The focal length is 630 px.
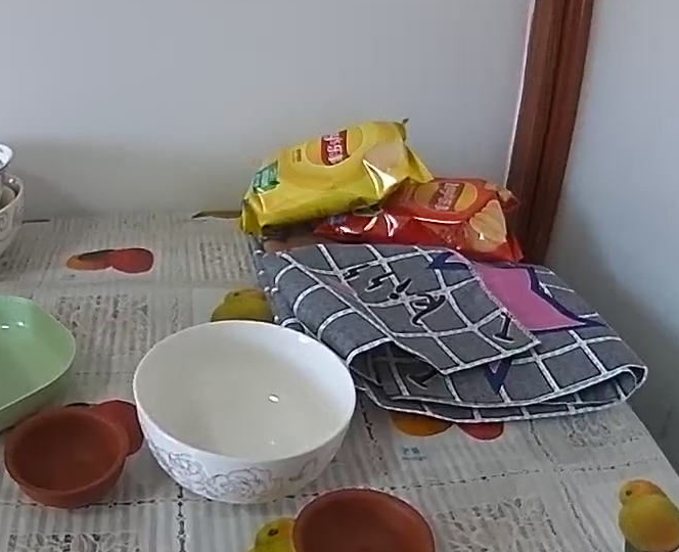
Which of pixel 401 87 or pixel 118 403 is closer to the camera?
pixel 118 403

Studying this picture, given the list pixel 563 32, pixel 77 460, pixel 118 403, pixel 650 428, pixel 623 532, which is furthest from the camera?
pixel 563 32

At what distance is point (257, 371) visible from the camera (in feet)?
1.273

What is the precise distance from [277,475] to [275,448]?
66 millimetres

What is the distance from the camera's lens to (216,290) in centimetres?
53.7

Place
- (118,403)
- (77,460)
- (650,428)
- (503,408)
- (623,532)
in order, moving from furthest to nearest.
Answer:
(650,428)
(503,408)
(118,403)
(623,532)
(77,460)

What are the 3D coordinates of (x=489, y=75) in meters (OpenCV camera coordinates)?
(0.189, -0.252, 0.741)

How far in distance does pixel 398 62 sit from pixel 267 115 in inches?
6.47

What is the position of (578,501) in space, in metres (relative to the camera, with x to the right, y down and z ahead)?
(0.161, 0.138, 0.373)

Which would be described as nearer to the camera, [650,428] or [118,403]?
[118,403]

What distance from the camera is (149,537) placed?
12.03 inches

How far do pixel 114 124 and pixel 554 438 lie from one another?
534 millimetres

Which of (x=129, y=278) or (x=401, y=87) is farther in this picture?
(x=401, y=87)

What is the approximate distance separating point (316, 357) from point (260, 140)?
389 mm

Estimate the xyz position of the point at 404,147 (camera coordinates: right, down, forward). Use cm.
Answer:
(6.3, -12.2, 58.8)

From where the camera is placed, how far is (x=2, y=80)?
588mm

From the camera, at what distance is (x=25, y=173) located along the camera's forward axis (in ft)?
2.086

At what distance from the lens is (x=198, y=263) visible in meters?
0.585

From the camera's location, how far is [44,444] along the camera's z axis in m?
0.326

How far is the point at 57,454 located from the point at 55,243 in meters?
0.326

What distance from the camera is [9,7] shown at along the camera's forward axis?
56.0cm

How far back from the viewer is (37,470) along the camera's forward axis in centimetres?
31.1

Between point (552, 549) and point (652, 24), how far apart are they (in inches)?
21.24
